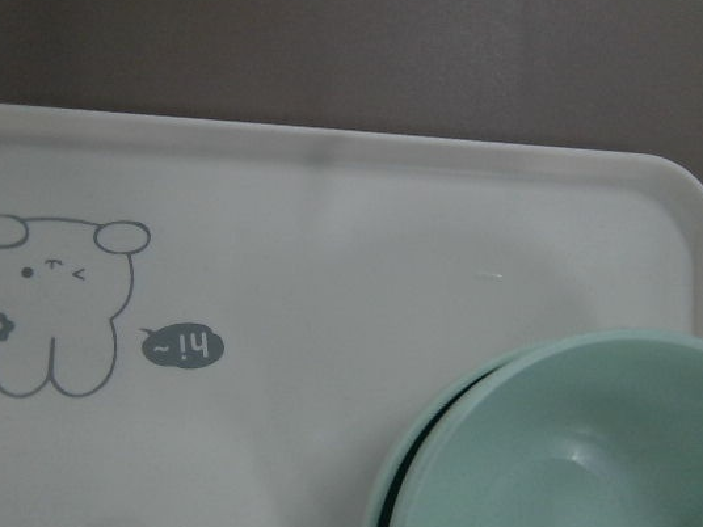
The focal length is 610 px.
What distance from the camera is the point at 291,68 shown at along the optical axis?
0.762ft

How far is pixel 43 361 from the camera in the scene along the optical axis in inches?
8.27

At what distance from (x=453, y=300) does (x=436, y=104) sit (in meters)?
0.08

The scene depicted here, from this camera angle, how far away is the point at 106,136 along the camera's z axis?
8.59 inches

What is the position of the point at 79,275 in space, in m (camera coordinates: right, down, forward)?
(-0.096, 0.004, 0.214)

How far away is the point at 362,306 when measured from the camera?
227mm

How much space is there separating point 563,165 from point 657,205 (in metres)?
0.04

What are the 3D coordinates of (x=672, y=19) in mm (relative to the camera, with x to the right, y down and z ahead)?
(134, -103, 257)

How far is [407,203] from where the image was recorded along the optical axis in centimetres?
23.3

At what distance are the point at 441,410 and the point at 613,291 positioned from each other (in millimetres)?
87

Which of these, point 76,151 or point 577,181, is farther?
point 577,181

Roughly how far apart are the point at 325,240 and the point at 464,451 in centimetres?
8.9

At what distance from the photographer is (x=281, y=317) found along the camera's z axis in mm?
223

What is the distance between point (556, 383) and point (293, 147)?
123 mm

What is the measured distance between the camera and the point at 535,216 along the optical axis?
23.9 centimetres

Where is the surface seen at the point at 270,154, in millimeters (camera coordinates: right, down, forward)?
(-30, -41, 226)

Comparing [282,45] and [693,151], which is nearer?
[282,45]

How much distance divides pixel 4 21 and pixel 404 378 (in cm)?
19.5

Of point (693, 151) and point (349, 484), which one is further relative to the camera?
point (693, 151)

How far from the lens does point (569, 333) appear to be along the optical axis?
0.24m

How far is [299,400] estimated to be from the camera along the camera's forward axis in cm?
22.1
